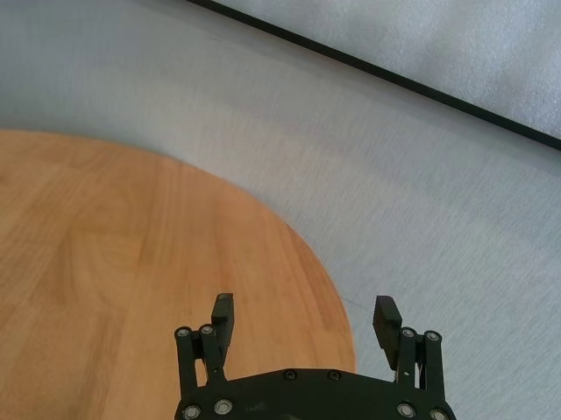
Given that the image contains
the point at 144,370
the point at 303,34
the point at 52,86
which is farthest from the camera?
the point at 52,86

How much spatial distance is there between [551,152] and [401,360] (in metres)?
0.45

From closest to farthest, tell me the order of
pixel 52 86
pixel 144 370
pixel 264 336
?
pixel 144 370
pixel 264 336
pixel 52 86

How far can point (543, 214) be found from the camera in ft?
1.54

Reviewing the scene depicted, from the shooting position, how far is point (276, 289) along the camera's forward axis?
1.287 feet

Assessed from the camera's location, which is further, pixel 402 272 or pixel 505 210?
pixel 402 272

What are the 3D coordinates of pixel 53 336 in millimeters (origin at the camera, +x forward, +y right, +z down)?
(260, -172, 95)

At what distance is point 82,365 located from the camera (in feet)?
0.82

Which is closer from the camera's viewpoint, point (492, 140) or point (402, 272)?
point (492, 140)

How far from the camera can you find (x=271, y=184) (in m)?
0.57

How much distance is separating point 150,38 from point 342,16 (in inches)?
11.65

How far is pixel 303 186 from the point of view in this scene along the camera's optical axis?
0.55 metres

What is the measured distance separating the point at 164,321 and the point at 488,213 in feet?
1.48

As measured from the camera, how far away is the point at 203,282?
363 mm

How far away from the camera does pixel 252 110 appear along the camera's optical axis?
20.80 inches

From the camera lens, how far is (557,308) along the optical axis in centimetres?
51.4

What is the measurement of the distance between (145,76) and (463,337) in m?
0.68

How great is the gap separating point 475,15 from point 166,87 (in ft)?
1.43

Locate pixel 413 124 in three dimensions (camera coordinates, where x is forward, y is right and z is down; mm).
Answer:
(473, 182, -120)

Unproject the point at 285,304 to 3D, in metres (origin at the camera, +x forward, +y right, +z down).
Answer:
(0.375, 0.005, 0.100)

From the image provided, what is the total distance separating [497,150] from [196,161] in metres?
0.45

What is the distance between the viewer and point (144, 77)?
1.820 ft

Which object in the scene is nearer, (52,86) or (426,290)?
(426,290)
